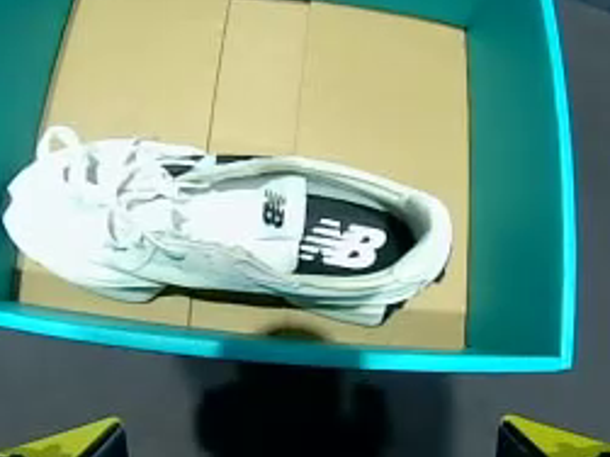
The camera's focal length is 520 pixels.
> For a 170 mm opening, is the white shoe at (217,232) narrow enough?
yes
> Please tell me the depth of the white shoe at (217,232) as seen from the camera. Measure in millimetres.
approximately 279 mm
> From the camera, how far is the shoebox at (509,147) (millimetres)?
approximately 340 mm
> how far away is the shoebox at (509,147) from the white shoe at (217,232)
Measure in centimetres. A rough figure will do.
approximately 21 cm
